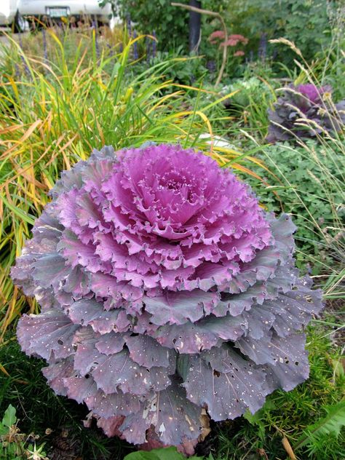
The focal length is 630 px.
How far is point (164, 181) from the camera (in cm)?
82.3
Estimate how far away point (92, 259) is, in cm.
76.9
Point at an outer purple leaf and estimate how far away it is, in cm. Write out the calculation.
Pixel: (201, 333)
Opposite edges: (157, 340), (245, 325)
Apparent size = √((245 − 157)² + (340 − 325)²) = 89 px
Actual size ≈ 10.5 cm
Depth = focal length × actual size ÷ apparent size = 630 × 10.5 ÷ 89 = 74.3 cm
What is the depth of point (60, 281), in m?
0.786
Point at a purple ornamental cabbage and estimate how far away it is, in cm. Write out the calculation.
Pixel: (162, 293)
Opposite edges: (62, 175), (258, 407)
Apparent size = √((258 − 62)² + (407 − 175)²) = 304 px
Actual size ≈ 37.8 cm
Depth = focal length × actual size ÷ apparent size = 630 × 37.8 ÷ 304 = 78.3 cm
